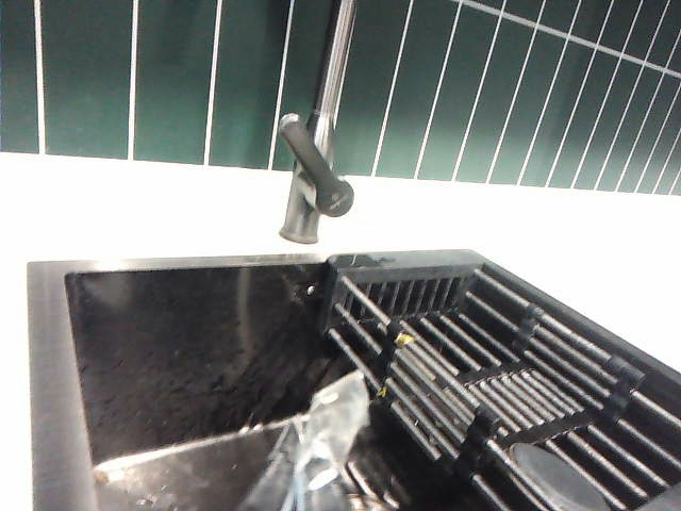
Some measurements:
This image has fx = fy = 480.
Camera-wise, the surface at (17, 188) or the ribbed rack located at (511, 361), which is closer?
The surface at (17, 188)

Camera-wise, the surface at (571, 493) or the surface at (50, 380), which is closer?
The surface at (50, 380)

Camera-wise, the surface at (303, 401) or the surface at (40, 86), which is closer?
The surface at (40, 86)

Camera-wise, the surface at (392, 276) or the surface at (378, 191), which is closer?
The surface at (392, 276)

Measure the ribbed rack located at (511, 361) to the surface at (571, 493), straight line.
20.8 centimeters

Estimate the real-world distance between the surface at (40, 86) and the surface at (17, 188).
9.8 centimeters

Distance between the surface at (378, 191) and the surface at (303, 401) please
29.6 centimeters

